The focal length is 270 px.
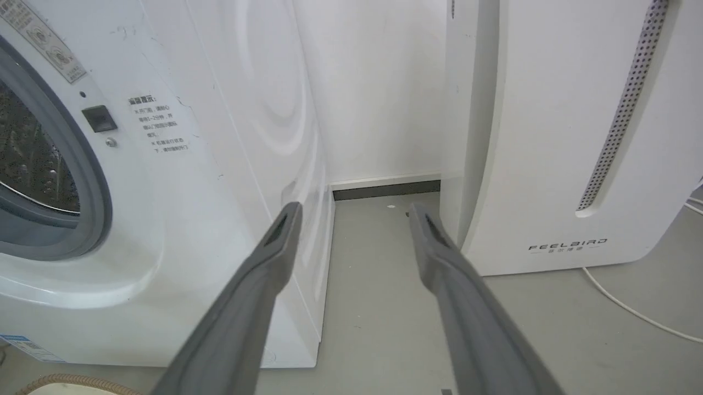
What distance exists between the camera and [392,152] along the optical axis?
2.589 feet

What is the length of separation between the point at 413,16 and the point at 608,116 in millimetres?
434

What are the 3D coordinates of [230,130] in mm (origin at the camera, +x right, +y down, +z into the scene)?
(-115, -61, 259)

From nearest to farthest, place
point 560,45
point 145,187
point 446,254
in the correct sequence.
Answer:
point 446,254 < point 145,187 < point 560,45

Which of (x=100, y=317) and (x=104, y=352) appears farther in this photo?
(x=104, y=352)

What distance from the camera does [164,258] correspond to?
11.85 inches

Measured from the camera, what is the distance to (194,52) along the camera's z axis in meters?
0.21

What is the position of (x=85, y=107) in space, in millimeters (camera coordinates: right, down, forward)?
(-231, -75, 225)

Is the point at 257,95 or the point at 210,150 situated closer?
the point at 210,150

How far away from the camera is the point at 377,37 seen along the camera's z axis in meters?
0.62

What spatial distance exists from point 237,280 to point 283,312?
32.2 cm

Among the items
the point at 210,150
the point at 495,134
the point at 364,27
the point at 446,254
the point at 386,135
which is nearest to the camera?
the point at 446,254

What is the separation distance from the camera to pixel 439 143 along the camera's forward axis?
2.498ft

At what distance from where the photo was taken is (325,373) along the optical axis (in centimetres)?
47.8

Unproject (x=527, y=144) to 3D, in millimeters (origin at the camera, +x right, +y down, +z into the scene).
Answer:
(248, -70, 375)

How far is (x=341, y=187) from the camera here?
0.87 metres

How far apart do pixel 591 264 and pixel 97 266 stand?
2.824 feet

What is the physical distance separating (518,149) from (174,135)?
16.35 inches

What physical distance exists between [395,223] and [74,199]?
2.174ft

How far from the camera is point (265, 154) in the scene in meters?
0.34

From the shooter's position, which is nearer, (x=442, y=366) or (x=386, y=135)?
(x=442, y=366)

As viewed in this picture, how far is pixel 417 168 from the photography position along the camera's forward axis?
81.5cm

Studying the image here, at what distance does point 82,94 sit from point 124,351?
0.47 metres
